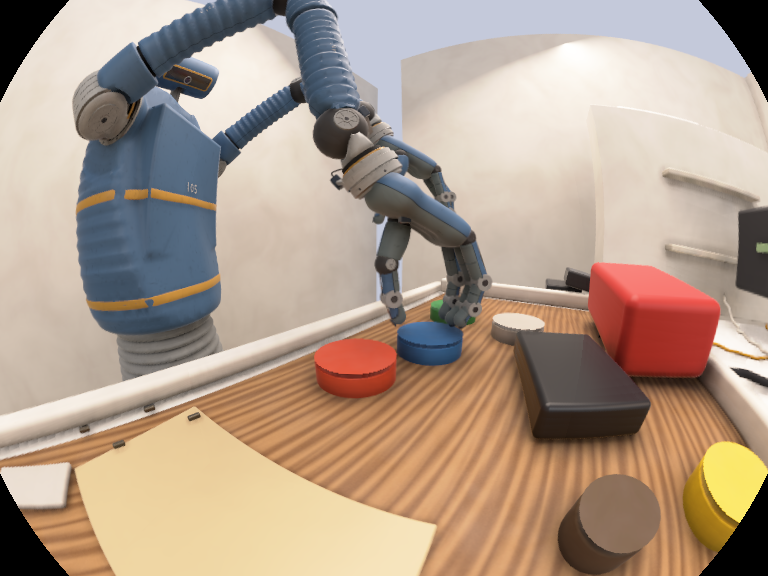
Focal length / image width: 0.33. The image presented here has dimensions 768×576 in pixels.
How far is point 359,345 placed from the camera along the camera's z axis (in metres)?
0.361

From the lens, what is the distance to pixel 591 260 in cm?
122.5

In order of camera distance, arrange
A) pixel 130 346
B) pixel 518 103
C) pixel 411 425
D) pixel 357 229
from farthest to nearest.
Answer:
pixel 357 229, pixel 518 103, pixel 130 346, pixel 411 425

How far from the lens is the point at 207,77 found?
434 mm

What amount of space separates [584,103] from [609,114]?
753 mm

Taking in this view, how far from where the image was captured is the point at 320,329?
0.454m

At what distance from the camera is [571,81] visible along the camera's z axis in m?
1.002

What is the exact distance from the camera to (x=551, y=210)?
132.8 cm

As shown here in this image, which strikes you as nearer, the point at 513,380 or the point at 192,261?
the point at 513,380

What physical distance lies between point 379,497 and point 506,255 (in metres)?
1.661

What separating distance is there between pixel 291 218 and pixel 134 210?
1.378 m

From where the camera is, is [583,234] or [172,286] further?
[583,234]

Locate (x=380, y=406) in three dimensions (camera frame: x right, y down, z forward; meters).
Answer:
(-0.004, 0.134, 0.271)

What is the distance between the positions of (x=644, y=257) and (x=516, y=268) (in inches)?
35.57

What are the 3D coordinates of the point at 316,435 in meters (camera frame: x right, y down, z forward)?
(-0.066, 0.144, 0.217)

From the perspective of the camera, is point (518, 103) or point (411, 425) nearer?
point (411, 425)

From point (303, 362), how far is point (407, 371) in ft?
0.521

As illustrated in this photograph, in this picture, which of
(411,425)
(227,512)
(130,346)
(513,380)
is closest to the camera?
(227,512)

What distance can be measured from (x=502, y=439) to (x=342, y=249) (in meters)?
2.030

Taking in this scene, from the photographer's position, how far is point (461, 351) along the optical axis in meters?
0.401

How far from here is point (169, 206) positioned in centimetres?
41.7

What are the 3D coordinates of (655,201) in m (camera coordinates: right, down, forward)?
(1.076, -0.343, 0.563)

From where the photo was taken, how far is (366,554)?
9.6cm
